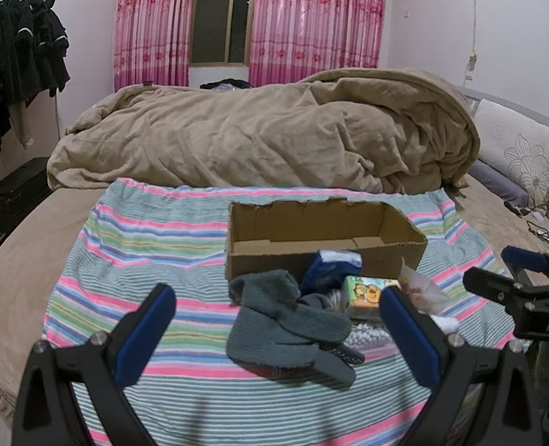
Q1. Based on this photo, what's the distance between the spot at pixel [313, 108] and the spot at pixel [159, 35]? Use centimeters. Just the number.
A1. 258

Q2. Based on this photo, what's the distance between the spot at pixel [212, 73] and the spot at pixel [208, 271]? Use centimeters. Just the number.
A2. 276

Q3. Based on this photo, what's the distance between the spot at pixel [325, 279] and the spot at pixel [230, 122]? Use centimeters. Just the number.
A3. 47

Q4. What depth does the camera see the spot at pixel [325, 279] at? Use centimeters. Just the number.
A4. 25

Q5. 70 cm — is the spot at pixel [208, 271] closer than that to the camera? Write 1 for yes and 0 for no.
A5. 1

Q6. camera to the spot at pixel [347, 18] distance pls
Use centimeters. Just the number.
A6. 200

